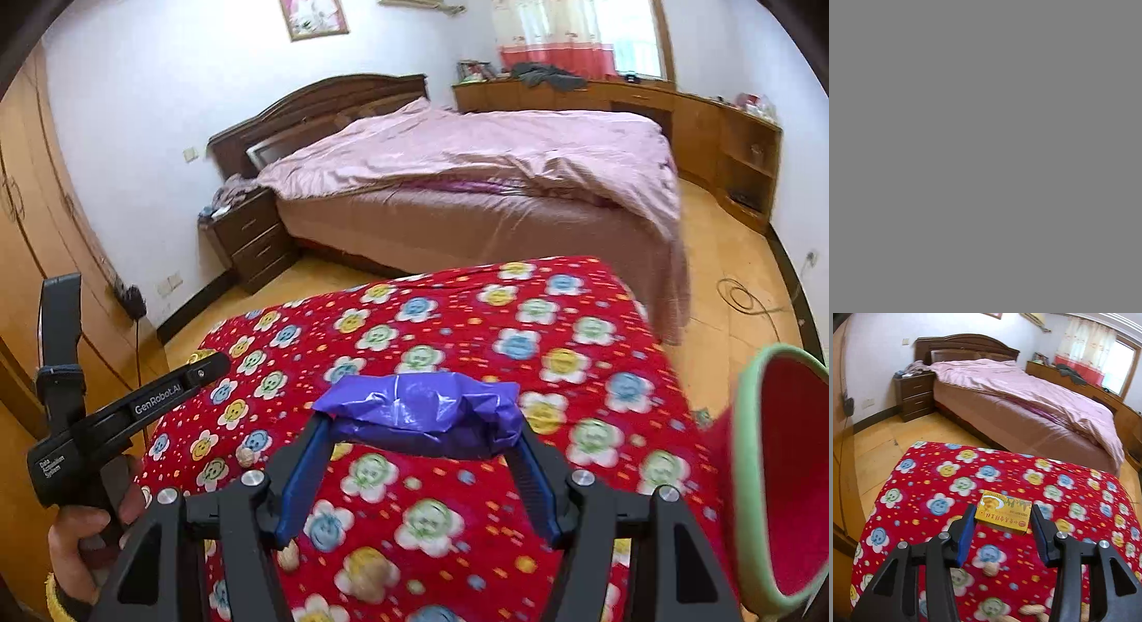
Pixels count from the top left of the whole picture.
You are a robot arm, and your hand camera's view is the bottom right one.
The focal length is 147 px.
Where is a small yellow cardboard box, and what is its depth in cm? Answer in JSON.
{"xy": [1004, 512], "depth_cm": 10.8}
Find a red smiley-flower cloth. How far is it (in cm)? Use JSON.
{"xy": [949, 484], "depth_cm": 22.9}
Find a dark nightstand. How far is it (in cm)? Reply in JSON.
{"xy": [916, 396], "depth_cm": 122.7}
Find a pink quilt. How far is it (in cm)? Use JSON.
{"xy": [1030, 391], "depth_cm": 95.5}
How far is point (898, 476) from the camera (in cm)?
21.2
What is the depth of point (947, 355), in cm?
137.2
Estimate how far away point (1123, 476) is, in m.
1.480
